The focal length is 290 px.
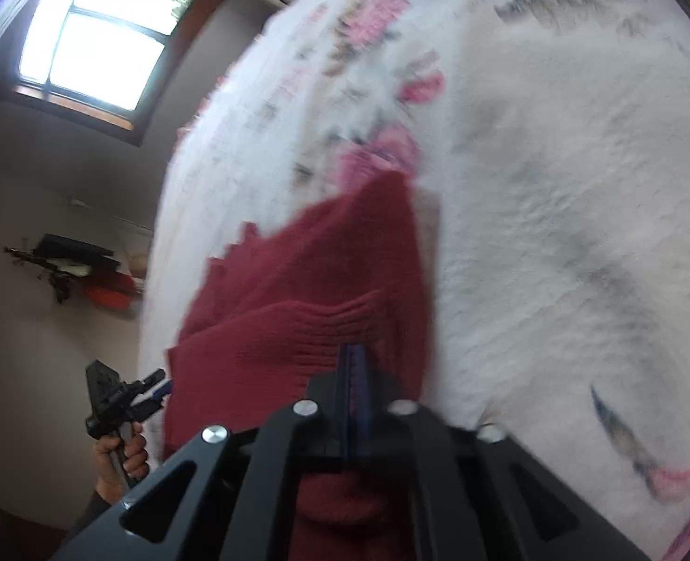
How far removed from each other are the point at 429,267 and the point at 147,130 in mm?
2281

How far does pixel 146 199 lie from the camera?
2.07 metres

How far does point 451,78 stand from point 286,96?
12.82 inches

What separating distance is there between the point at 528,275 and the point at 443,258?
3.8 cm

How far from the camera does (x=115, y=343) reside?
1.75 meters

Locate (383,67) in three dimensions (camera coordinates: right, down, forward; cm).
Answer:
(3.0, -17.5, 18.7)

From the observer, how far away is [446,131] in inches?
4.99

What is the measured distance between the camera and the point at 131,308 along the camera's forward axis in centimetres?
196.0

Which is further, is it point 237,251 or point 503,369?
point 237,251

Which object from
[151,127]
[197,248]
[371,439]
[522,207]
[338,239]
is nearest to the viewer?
[371,439]

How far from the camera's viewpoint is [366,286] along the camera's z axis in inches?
6.08

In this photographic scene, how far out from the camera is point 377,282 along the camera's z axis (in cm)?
14.9

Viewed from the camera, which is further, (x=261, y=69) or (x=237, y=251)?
(x=261, y=69)

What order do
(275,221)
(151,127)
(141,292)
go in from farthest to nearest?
(141,292)
(151,127)
(275,221)

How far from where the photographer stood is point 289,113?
13.10 inches

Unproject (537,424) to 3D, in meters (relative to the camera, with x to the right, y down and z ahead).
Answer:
(0.067, 0.050, 0.074)

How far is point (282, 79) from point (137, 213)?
8.462 ft

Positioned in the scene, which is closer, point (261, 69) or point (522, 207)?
point (522, 207)

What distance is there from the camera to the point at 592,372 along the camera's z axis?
65mm

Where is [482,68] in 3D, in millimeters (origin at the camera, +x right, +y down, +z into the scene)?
(76, -119, 114)

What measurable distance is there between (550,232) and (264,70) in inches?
27.57

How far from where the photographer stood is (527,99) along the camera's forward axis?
9.4 centimetres

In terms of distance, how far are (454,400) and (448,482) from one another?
0.05 meters
